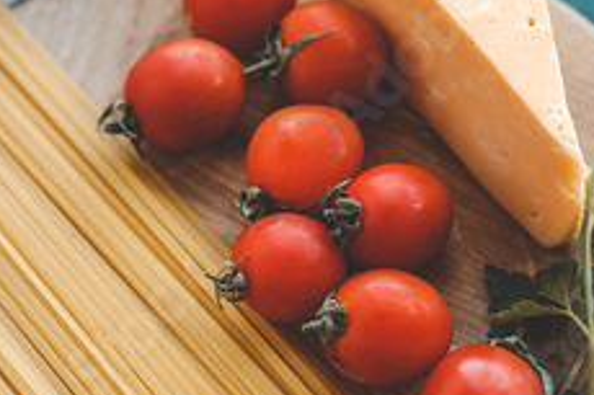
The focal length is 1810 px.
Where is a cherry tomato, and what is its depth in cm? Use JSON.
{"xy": [383, 329], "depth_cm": 44.7}
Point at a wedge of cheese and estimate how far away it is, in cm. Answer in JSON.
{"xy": [466, 16], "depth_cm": 47.2}
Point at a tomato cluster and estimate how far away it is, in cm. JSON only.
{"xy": [329, 207], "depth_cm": 46.4}
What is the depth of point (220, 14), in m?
0.497
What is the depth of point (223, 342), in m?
0.466
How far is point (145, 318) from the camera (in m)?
0.468
